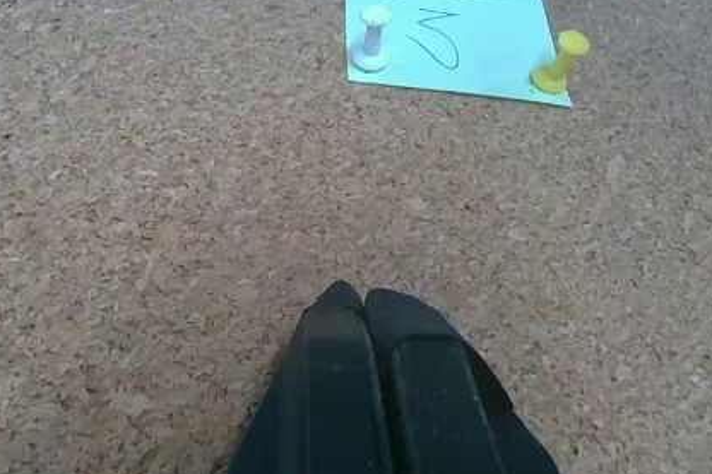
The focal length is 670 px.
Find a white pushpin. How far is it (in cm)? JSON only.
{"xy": [368, 55], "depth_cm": 14.7}
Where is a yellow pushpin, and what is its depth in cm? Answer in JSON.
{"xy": [551, 79], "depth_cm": 15.0}
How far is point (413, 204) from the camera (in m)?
0.124
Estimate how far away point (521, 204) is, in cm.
12.8
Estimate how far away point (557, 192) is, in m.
0.132
